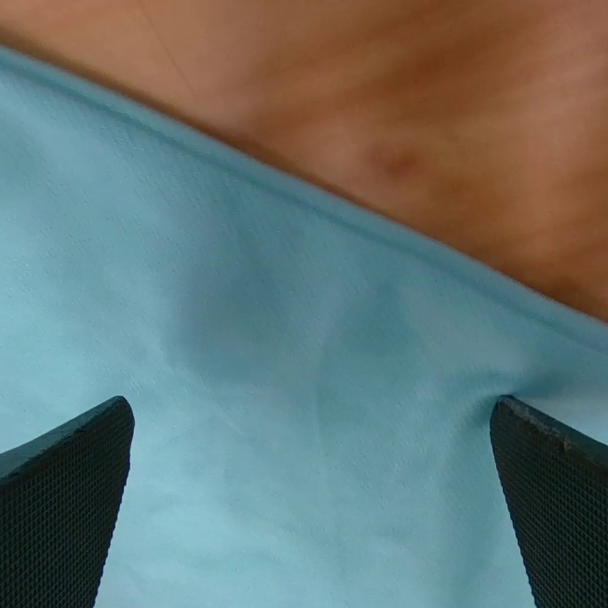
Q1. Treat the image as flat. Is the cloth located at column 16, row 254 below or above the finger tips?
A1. above

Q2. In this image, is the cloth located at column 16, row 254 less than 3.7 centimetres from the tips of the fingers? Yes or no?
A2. no

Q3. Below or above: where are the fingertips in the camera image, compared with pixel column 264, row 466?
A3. above

